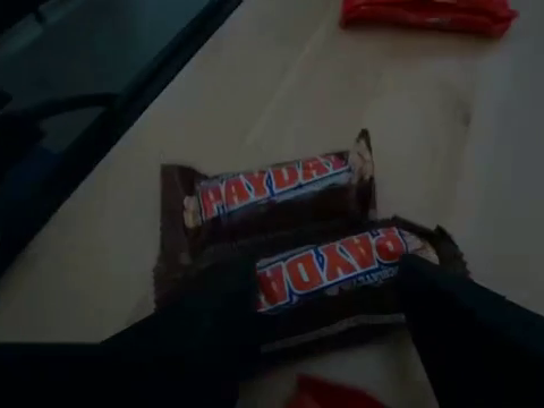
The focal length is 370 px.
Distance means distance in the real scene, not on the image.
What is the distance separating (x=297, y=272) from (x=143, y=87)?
13.9 cm

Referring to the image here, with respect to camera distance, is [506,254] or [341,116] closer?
[506,254]

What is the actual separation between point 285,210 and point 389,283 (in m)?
0.041

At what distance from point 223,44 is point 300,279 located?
15.6 cm

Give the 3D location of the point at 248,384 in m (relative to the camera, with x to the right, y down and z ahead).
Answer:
(-0.007, 0.053, 0.108)

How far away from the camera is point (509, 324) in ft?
0.202

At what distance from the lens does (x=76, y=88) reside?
0.198 meters

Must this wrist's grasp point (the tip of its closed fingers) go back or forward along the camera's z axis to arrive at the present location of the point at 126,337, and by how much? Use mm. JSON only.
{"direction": "back", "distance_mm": 46}

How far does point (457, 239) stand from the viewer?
0.128 m

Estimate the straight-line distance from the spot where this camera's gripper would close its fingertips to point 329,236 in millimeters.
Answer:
12

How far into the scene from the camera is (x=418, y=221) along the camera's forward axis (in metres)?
0.134

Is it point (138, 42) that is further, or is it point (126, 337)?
point (138, 42)

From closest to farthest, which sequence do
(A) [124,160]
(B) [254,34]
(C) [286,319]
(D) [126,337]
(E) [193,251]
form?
1. (D) [126,337]
2. (C) [286,319]
3. (E) [193,251]
4. (A) [124,160]
5. (B) [254,34]

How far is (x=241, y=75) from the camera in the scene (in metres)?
0.192

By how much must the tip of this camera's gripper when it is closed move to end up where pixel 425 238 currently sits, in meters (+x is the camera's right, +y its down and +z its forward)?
(0.029, -0.009, 0.002)

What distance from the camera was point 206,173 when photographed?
6.17 inches

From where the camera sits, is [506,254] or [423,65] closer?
[506,254]

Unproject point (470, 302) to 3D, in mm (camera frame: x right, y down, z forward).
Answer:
(40, 20, 72)

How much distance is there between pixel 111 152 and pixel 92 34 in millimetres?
104

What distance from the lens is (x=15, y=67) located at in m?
0.214

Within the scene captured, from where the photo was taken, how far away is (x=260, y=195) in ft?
0.414

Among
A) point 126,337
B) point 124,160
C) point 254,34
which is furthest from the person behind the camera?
point 254,34

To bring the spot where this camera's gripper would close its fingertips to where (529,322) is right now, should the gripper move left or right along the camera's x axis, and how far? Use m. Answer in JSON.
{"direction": "right", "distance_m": 0.028}

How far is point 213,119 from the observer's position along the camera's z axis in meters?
0.176

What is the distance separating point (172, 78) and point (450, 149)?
141mm

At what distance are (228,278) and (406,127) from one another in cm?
11.4

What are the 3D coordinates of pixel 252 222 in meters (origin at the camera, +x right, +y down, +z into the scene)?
(-0.006, 0.006, 0.124)
